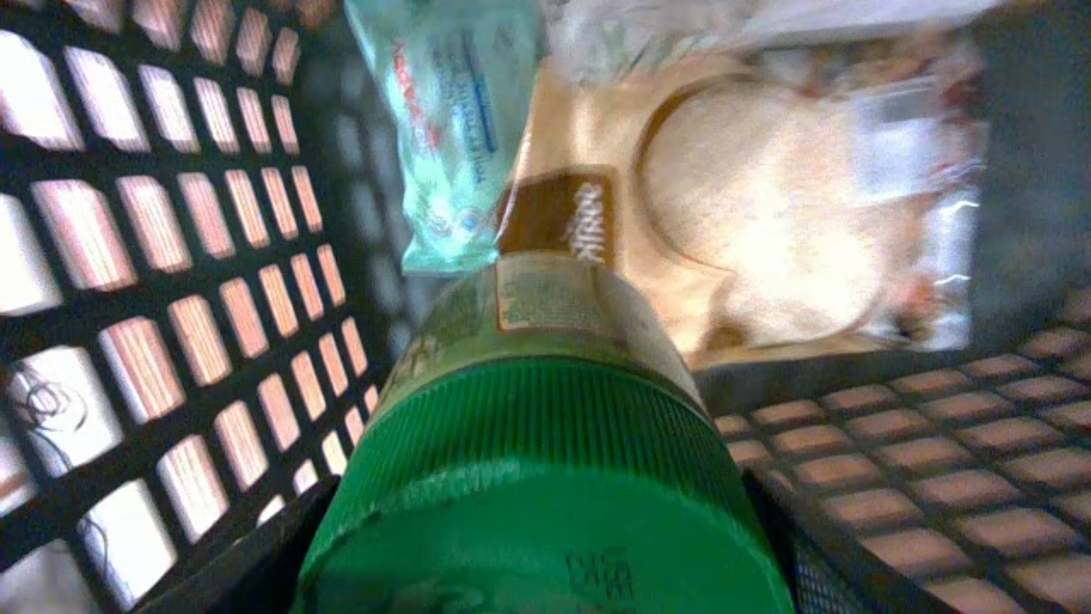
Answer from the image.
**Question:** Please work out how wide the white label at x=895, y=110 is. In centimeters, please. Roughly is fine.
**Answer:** 4 centimetres.

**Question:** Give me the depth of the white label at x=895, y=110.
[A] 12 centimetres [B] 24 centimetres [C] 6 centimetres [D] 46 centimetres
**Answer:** B

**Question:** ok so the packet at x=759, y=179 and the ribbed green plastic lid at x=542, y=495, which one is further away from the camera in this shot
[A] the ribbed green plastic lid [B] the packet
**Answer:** B

